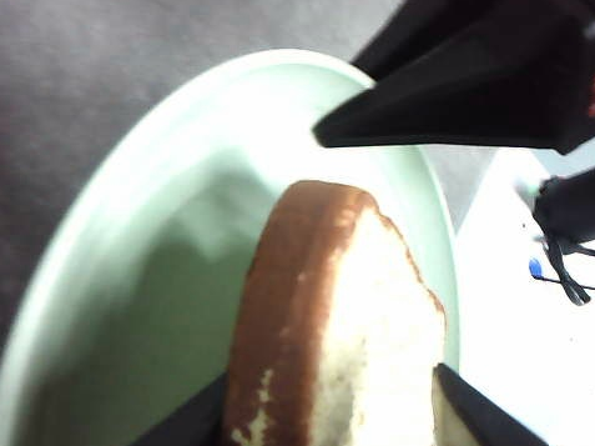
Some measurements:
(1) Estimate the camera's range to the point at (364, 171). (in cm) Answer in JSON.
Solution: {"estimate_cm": 22}
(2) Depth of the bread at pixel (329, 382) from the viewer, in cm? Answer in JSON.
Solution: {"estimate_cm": 9}
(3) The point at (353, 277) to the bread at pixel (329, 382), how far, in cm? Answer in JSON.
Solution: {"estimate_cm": 2}
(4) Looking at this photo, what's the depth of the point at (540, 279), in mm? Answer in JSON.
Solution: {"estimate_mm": 470}
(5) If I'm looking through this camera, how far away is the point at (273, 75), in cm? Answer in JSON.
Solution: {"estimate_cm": 15}
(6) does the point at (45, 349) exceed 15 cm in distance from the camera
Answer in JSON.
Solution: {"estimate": false}
